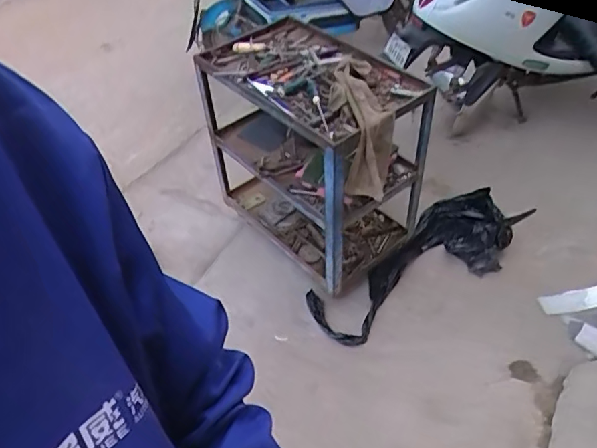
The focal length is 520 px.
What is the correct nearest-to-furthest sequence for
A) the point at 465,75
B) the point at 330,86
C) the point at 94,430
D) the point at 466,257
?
the point at 94,430
the point at 330,86
the point at 466,257
the point at 465,75

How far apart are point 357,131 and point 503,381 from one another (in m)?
0.90

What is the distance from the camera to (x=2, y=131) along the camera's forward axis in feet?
0.84

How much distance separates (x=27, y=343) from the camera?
0.23m

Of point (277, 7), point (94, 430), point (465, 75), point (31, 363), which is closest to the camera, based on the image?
point (31, 363)

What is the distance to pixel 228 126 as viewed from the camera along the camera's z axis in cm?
207.8

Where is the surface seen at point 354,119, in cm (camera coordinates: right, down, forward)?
(15.6, -29.1, 145.4)

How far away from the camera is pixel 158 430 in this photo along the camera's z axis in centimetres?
27.5

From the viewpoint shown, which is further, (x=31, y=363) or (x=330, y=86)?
(x=330, y=86)

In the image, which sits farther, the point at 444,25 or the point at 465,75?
the point at 465,75

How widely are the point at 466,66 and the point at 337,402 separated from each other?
5.081 feet

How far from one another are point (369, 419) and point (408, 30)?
150.9 centimetres

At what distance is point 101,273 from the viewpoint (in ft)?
0.90

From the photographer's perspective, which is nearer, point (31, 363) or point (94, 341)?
point (31, 363)

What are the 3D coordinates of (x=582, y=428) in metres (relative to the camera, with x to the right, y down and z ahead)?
(0.802, 0.576, 1.476)

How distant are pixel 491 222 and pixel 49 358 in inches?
75.23

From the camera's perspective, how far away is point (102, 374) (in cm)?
25.4

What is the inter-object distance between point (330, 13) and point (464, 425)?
2101mm

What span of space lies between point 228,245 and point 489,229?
3.432 feet

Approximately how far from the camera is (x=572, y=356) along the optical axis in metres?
1.68

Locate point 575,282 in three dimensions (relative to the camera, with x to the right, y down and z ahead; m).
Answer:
(0.973, 0.205, 1.833)

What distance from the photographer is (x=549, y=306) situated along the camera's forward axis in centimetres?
179.4

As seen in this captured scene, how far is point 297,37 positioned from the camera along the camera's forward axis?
5.940ft
